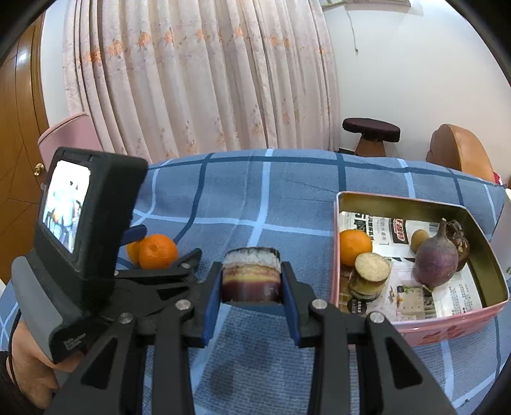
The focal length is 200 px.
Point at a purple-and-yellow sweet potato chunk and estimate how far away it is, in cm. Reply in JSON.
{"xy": [251, 277], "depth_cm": 9.7}
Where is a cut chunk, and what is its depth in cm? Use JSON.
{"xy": [372, 271], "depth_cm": 12.7}
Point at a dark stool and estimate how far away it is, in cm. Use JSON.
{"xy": [370, 134], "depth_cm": 145.6}
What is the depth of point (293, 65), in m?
1.283
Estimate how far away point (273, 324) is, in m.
0.141
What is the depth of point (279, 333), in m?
0.133
